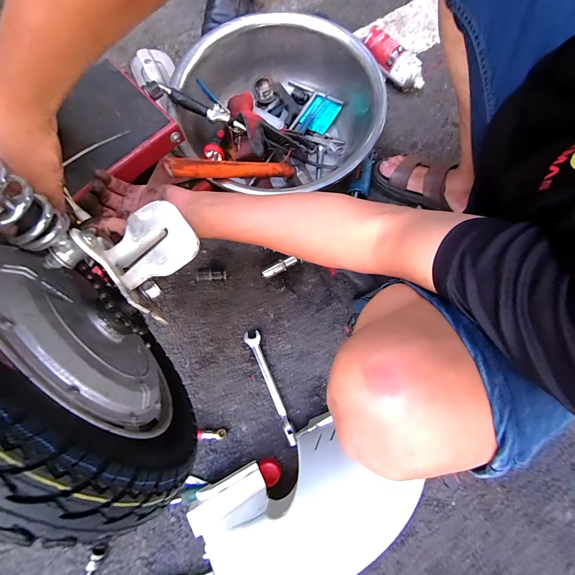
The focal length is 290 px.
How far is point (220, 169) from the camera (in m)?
0.536
